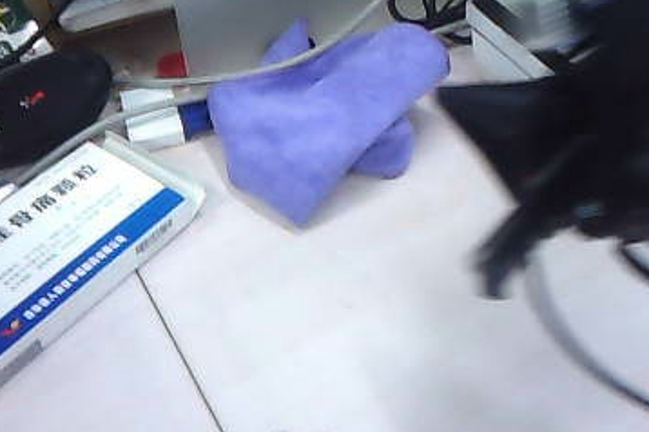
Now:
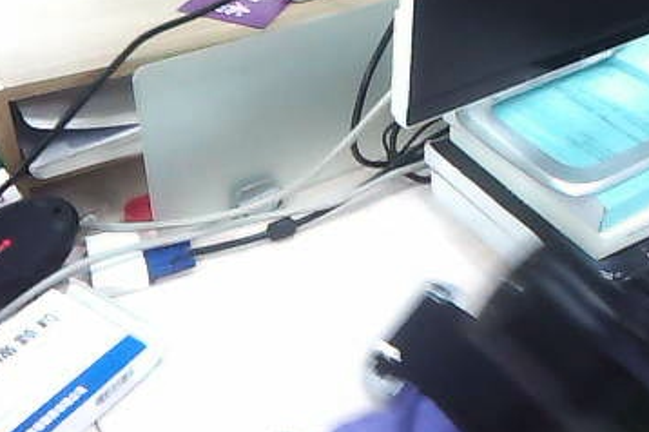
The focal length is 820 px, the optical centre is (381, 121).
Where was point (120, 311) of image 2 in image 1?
[157, 165]
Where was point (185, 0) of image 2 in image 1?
out of view
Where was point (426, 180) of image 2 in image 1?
[467, 41]
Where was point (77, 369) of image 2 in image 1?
[116, 219]
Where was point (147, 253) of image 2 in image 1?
[182, 108]
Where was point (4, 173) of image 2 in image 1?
[34, 25]
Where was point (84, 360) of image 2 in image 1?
[123, 210]
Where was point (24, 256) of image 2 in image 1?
[58, 109]
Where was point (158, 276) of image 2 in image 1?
[194, 132]
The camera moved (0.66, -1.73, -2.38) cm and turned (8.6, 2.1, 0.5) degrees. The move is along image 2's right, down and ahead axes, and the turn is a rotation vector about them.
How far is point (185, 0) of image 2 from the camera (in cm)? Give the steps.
Match in image 1: out of view, so can't triangulate
Depth ≈ 74.6 cm
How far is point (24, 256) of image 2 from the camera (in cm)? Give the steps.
Match in image 1: (58, 109)
Lens distortion: small
Corrected for the turn = (58, 109) rotated by (-8.6, -2.1, -0.5) degrees = (20, 237)
Shift in y = 237 − 256 = -19 px
Pixels from centre = 237 − 121 = 116 px
Depth = (focal length × move down − pixels from centre × move ahead) / shift = (820 × (-1.73) − 116 × (-2.38)) / (-19) = (-1418.6 − (-276.08)) / (-19) = -1142.52 / (-19) = 60.1 cm
